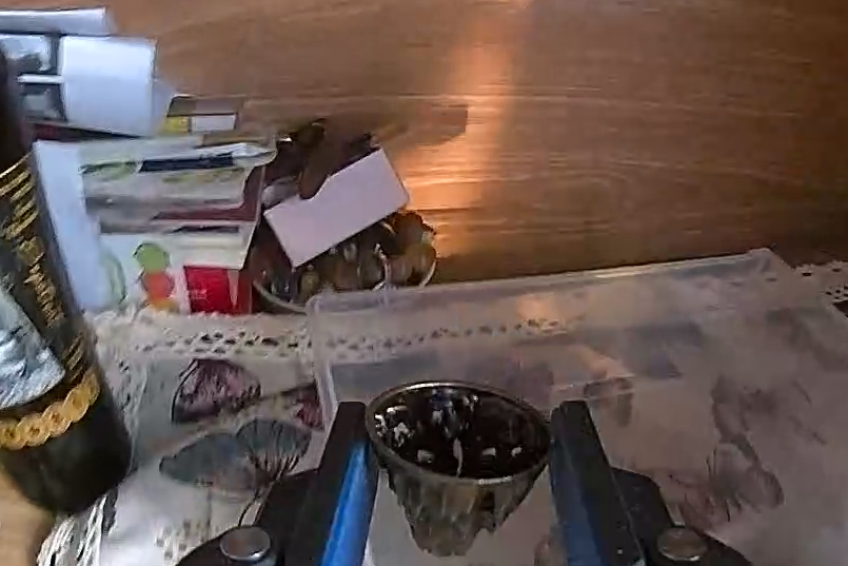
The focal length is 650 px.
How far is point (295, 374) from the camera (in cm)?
31.6
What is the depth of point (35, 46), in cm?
20.2
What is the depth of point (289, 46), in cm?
34.9
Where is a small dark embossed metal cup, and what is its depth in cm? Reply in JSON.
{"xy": [462, 454], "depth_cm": 12.0}
